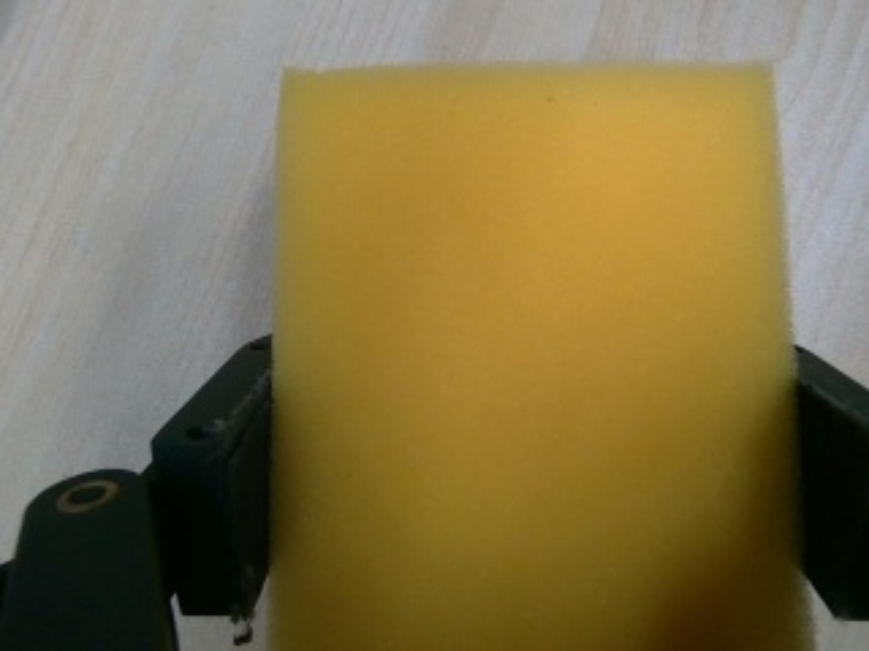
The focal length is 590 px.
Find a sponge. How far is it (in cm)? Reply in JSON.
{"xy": [528, 340], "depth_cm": 7.4}
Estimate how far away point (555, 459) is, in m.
0.073
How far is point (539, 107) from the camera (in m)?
0.077
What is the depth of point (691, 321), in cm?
7.6
